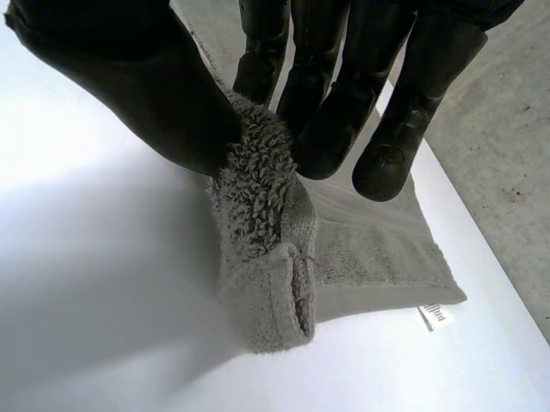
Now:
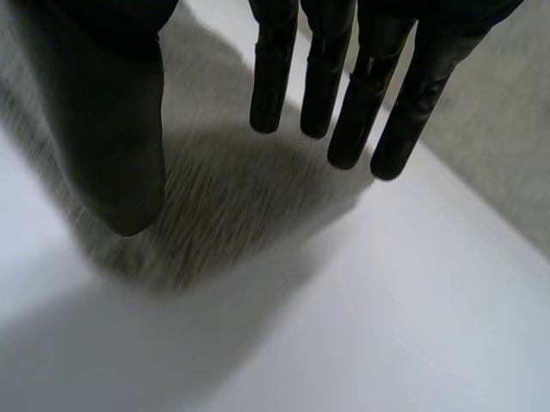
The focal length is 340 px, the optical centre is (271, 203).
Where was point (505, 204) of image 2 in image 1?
[549, 321]
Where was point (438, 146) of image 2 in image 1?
[493, 236]
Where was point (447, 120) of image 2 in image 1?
[511, 213]
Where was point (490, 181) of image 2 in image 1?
[539, 291]
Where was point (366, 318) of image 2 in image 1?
[356, 394]
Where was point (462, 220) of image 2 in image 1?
[494, 322]
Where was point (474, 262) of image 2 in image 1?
[492, 372]
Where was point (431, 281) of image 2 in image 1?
[438, 377]
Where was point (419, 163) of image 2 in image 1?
[467, 248]
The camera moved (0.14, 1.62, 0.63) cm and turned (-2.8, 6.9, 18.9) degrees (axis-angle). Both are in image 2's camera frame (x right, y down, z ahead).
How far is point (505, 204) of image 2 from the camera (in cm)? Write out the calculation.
Same point in image 1: (549, 321)
Lens distortion: small
Without the rotation = (549, 321) rotated by (2.8, -6.9, -18.9) degrees = (503, 213)
Shift in y = 213 - 204 = 9 px, too small to triangulate
Depth by eye ≈ 56.2 cm
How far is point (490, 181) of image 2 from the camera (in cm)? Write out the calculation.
Same point in image 1: (539, 291)
Lens distortion: small
Without the rotation = (539, 291) rotated by (2.8, -6.9, -18.9) degrees = (487, 190)
Shift in y = 190 - 181 = 9 px, too small to triangulate
Depth by eye ≈ 56.6 cm
